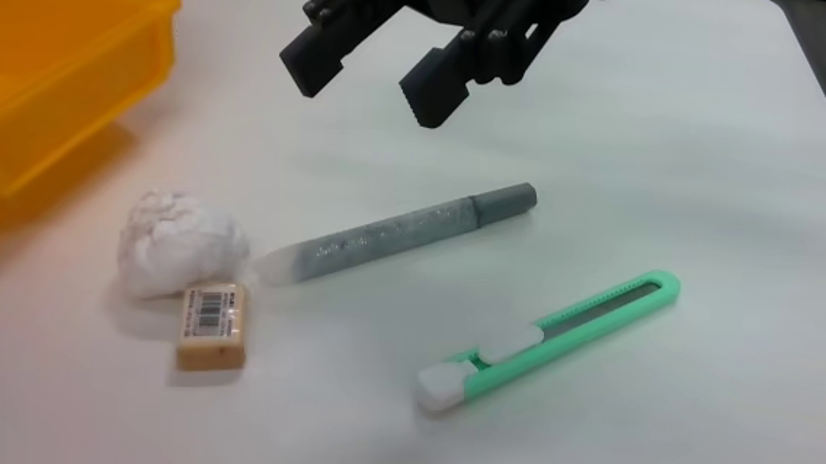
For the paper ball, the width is 47 mm.
